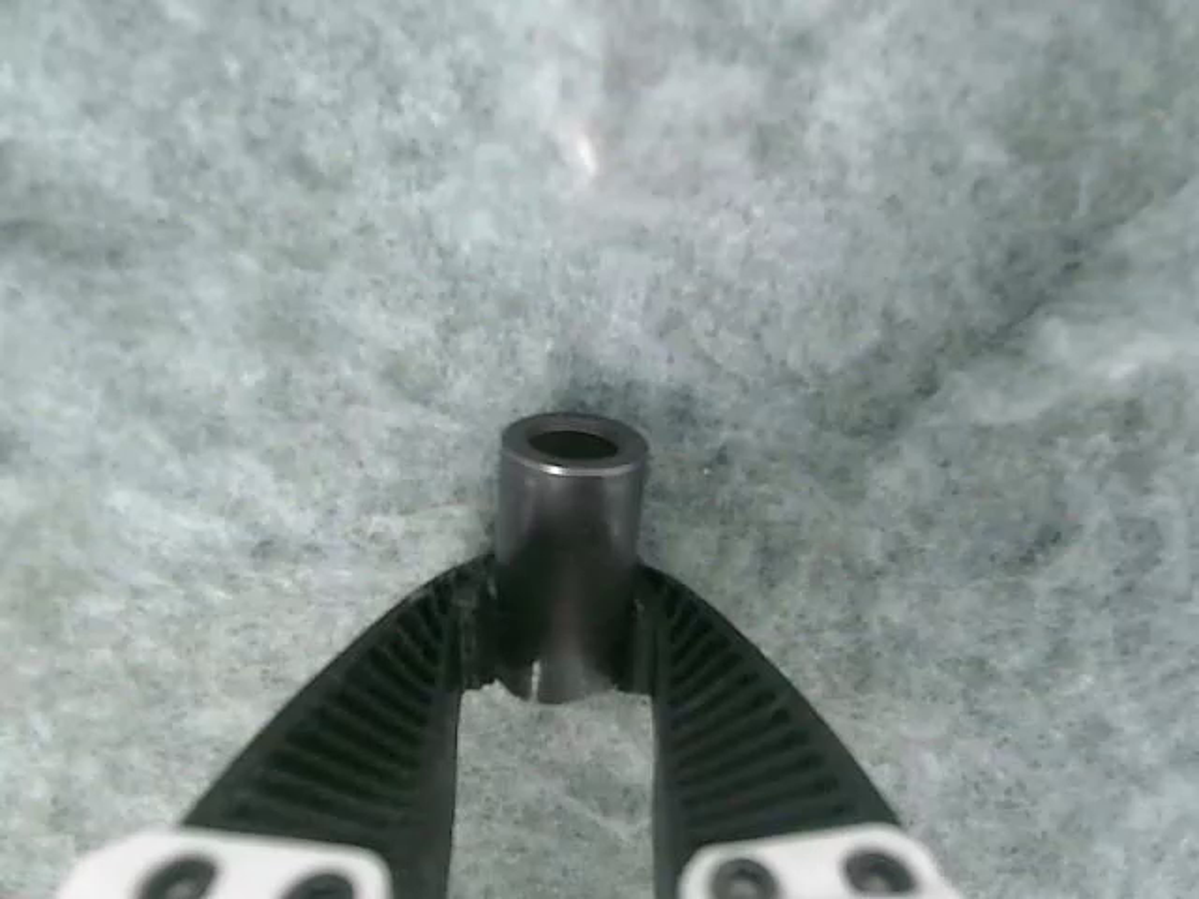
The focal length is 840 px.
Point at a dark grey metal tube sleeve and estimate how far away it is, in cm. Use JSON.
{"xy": [572, 469], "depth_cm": 9.9}
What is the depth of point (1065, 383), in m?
0.12
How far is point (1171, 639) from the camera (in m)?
0.13
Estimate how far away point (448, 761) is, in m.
0.09
